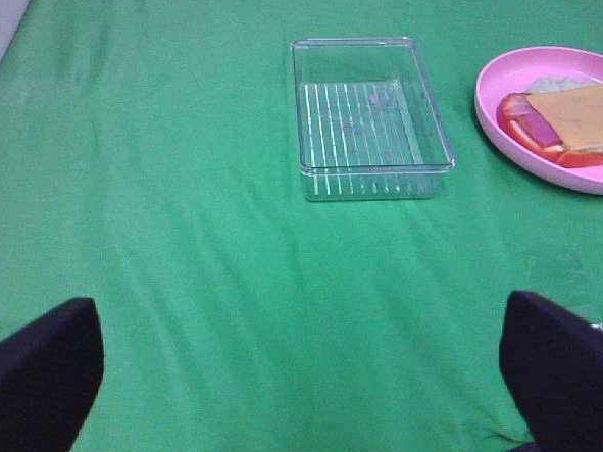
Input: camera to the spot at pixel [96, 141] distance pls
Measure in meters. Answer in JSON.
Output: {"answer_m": 0.498}
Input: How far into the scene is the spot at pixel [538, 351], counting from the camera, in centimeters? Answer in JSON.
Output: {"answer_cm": 10.7}
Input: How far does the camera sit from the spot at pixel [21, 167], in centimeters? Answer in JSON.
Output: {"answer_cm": 47.5}
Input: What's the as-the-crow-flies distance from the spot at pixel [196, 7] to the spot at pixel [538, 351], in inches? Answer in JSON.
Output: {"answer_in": 25.8}
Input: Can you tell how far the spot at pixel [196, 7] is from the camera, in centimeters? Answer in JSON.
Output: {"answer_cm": 65.0}
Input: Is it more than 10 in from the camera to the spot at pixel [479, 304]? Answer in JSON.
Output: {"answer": true}
